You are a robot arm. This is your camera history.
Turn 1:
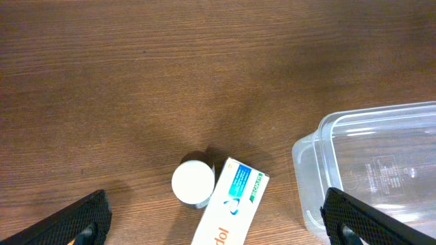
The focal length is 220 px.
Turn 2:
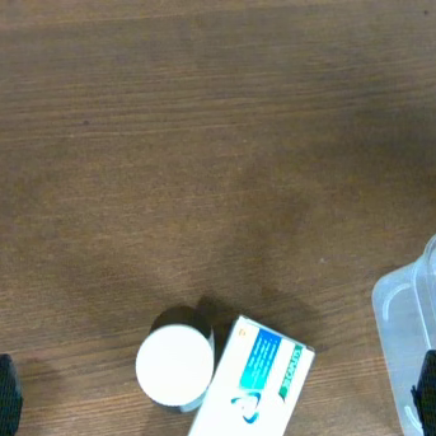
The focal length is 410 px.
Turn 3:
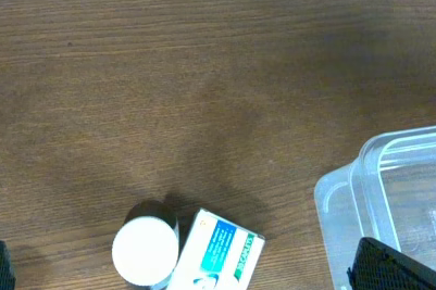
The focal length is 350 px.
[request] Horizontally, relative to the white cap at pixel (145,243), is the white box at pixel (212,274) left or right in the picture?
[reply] Right.
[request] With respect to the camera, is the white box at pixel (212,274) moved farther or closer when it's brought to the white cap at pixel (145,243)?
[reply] Closer.
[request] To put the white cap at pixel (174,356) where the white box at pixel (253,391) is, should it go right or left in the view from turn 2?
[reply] Right.
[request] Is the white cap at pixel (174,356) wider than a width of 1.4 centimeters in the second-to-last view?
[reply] Yes.
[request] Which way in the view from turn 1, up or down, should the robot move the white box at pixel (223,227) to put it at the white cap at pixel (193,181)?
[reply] Up.
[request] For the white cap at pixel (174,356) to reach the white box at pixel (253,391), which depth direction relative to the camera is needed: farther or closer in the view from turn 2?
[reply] Farther.
